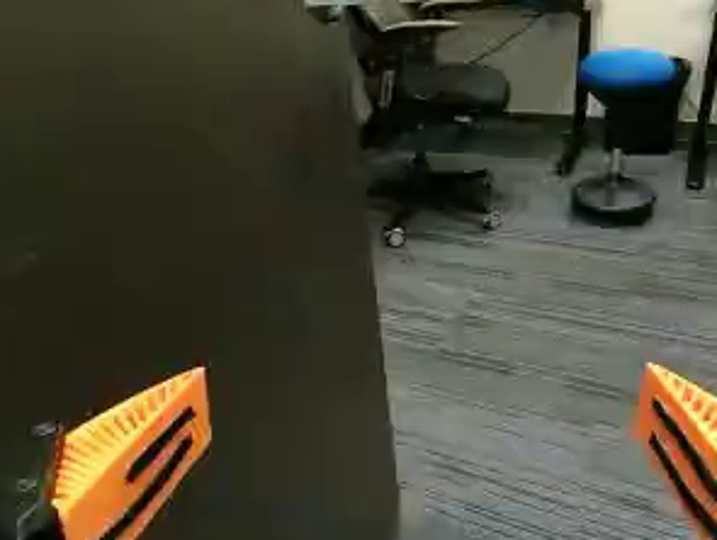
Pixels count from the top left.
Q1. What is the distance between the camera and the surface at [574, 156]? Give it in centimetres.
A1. About 262.4 cm

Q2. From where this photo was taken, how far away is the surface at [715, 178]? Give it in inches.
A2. About 91.4 in

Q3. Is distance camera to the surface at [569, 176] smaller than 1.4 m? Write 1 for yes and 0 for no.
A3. 0

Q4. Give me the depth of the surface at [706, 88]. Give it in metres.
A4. About 2.288 m

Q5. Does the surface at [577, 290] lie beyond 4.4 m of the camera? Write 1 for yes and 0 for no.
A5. 0

